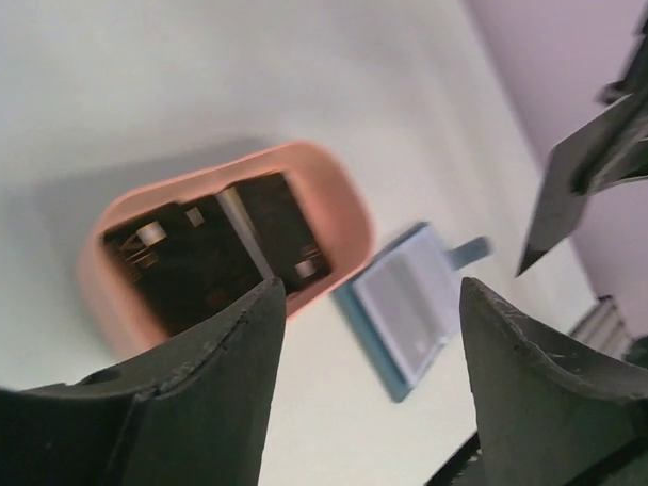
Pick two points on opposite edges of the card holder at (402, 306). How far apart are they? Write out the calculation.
Physical size ≈ 10.5 cm
Edge pixels: (380, 252), (453, 336)
Apparent size = √((453 - 380)² + (336 - 252)²) = 111 px
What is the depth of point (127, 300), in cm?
23.9
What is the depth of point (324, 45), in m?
0.461
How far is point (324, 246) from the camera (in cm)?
35.3
